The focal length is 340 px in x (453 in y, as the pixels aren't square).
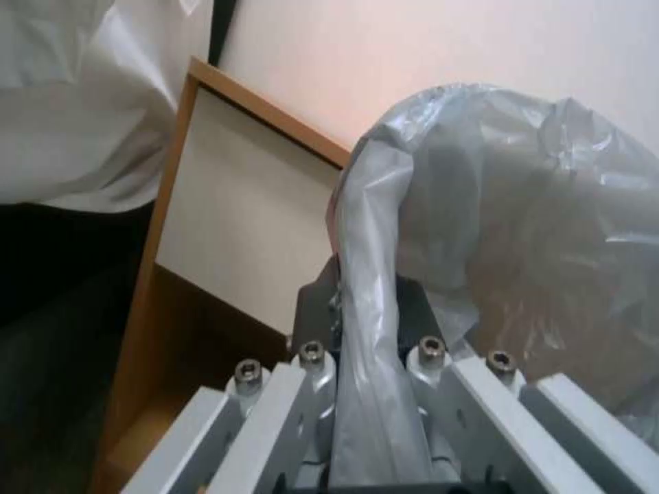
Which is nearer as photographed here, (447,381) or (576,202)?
(447,381)

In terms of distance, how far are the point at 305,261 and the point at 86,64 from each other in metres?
0.229

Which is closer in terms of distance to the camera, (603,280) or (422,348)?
(422,348)

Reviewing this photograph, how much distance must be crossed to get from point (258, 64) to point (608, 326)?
1.975ft

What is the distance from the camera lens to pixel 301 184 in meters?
0.334

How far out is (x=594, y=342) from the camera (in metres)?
0.160

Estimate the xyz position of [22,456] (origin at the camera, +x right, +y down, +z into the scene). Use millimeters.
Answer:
(-392, 193, 414)

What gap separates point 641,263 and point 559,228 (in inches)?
1.35

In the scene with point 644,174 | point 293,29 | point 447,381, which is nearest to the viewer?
point 447,381

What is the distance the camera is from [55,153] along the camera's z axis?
0.259 metres

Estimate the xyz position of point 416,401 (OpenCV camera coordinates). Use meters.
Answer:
(0.025, 0.033, 0.097)

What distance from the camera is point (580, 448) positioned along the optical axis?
7.2 centimetres

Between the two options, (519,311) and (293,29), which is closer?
(519,311)

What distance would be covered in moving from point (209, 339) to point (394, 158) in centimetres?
60.7

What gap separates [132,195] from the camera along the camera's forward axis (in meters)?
0.384

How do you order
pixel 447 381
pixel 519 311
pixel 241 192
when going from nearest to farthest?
pixel 447 381 < pixel 519 311 < pixel 241 192

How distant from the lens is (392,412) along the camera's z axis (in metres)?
0.092

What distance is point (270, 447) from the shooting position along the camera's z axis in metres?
0.071

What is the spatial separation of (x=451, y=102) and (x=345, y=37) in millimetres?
529

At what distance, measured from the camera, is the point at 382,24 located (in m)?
0.600

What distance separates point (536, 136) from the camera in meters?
0.138

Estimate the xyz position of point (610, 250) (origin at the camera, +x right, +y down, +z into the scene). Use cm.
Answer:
(12.2, -0.1, 14.4)

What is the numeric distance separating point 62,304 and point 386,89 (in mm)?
576
